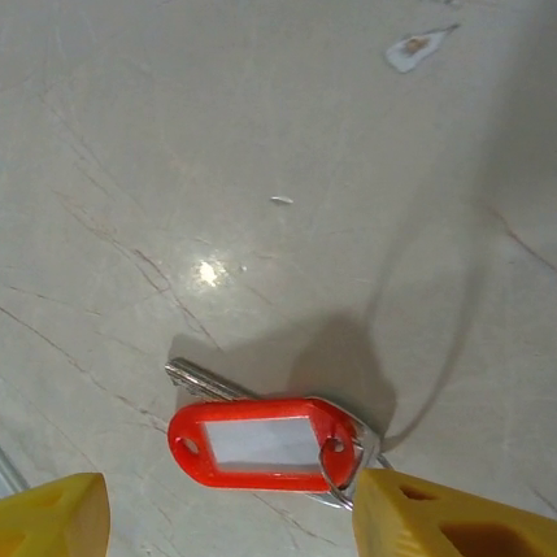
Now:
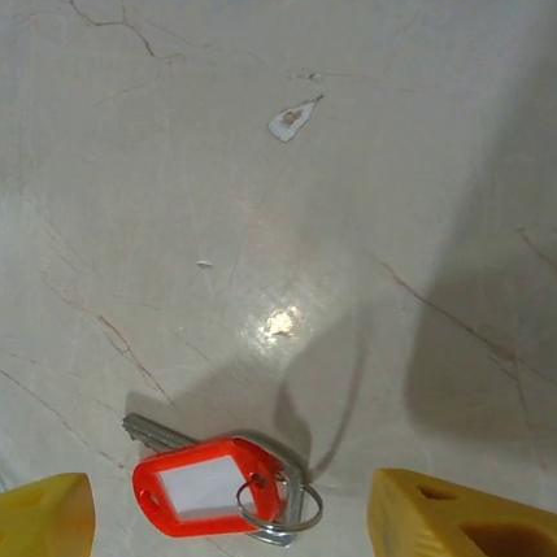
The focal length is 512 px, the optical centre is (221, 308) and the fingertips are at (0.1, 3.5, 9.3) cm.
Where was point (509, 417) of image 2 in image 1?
out of view
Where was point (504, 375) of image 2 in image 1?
out of view
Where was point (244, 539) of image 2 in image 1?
[295, 493]
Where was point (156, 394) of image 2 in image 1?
[199, 338]
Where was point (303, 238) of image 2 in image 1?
[407, 180]
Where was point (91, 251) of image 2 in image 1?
[133, 175]
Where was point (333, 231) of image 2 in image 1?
[444, 176]
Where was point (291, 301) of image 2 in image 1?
[382, 247]
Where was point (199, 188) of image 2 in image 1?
[285, 116]
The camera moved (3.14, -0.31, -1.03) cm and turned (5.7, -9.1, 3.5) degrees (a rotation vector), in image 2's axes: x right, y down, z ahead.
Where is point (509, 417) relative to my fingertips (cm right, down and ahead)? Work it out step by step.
Match in image 1: out of view, so can't triangulate
Depth by eye ≈ 8.4 cm
Right of the camera = (x − centre x) × depth ÷ focal length = (509 − 221) × 8.4 ÷ 512 = 4.7 cm
Down from the camera = (y − centre y) × depth ÷ focal length = (417 − 308) × 8.4 ÷ 512 = 1.8 cm
From the fingertips = (right, down, depth) − fingertips = (4.7, 1.8, 8.4) − (0.1, 3.5, 9.3) = (4.6, -1.7, -0.9) cm
Would closing now pinch that exact spot? no
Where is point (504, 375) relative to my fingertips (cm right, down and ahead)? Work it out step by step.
Match in image 1: out of view, so can't triangulate
Depth by eye ≈ 8.3 cm
Right of the camera = (x − centre x) × depth ÷ focal length = (504 − 221) × 8.3 ÷ 512 = 4.6 cm
Down from the camera = (y − centre y) × depth ÷ focal length = (375 − 308) × 8.3 ÷ 512 = 1.1 cm
From the fingertips = (right, down, depth) − fingertips = (4.6, 1.1, 8.3) − (0.1, 3.5, 9.3) = (4.5, -2.4, -1.0) cm
Would closing now pinch that exact spot? no
